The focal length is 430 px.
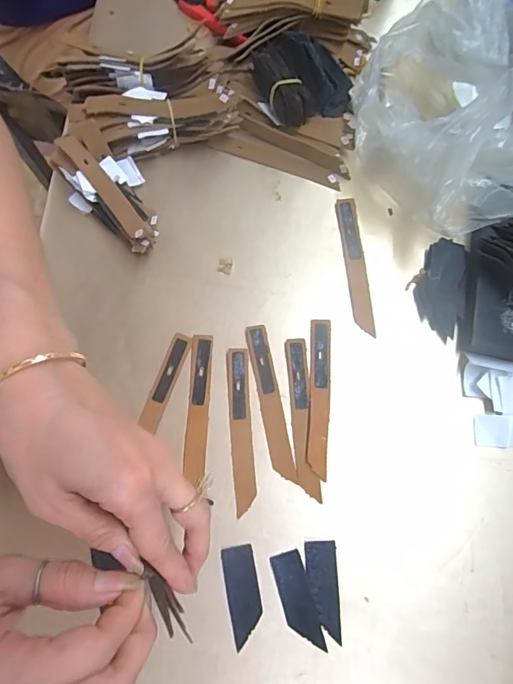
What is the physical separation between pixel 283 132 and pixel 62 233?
0.218 meters

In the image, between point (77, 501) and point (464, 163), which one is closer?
point (77, 501)

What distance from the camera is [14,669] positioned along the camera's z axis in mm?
172

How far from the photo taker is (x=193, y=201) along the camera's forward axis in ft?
1.285

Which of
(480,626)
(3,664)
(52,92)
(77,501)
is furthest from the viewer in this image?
(52,92)

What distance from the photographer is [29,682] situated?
173 millimetres

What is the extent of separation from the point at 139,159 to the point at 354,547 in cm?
37.7

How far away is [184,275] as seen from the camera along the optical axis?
0.375 m

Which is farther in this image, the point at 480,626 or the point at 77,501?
the point at 480,626

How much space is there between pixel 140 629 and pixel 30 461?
0.098 metres

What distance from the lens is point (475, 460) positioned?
33.6cm

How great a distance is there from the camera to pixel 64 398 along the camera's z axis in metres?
0.208

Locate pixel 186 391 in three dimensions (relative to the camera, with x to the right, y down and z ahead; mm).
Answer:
(-56, 40, 347)

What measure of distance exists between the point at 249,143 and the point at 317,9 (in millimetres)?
134

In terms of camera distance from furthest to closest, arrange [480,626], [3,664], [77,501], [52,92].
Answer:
1. [52,92]
2. [480,626]
3. [77,501]
4. [3,664]

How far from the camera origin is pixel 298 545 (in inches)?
12.60

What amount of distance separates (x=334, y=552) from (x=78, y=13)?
682mm

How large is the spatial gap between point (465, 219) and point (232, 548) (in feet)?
1.031

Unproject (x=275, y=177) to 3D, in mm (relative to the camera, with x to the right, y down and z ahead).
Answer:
(17, -151, 397)

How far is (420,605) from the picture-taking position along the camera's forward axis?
31.0 centimetres

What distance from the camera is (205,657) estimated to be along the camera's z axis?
0.994ft

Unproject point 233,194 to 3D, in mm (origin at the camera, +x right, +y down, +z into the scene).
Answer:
(-21, -134, 394)

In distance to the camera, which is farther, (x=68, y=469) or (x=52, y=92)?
(x=52, y=92)
